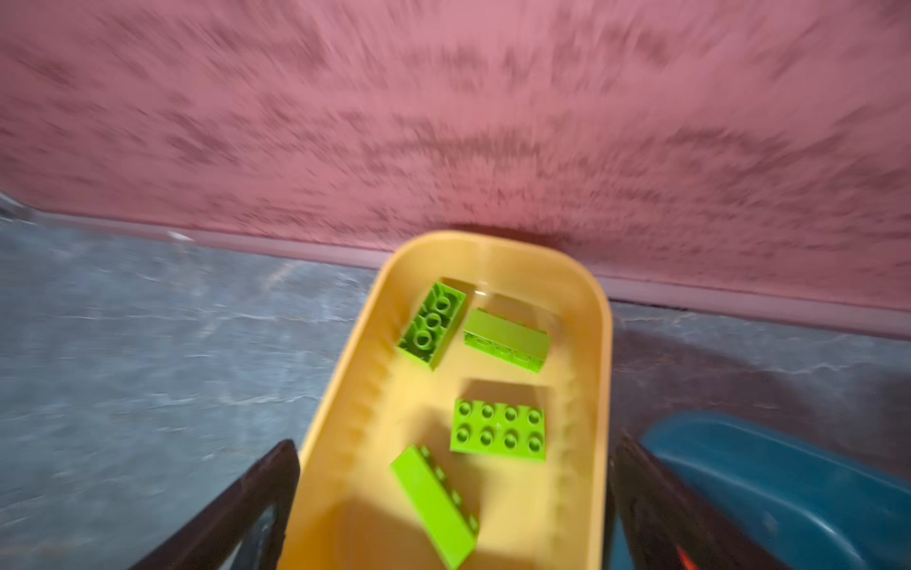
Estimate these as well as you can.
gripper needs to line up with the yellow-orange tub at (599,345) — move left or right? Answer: Right
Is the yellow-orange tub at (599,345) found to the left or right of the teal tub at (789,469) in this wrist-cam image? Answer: Left
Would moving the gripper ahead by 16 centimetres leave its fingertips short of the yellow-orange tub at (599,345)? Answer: Nope
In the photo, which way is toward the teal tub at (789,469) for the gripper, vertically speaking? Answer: Down
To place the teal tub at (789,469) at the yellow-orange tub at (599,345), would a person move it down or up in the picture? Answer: Up
